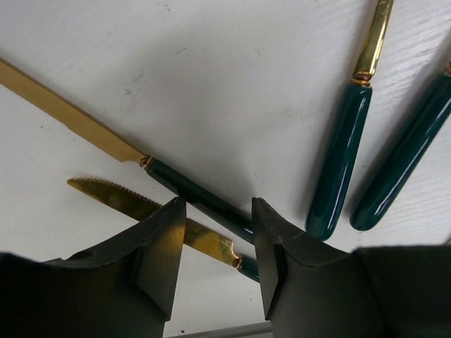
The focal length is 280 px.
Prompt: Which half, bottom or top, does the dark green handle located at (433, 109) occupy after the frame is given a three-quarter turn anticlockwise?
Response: Bottom.

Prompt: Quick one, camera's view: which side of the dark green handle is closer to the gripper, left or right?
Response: Left.

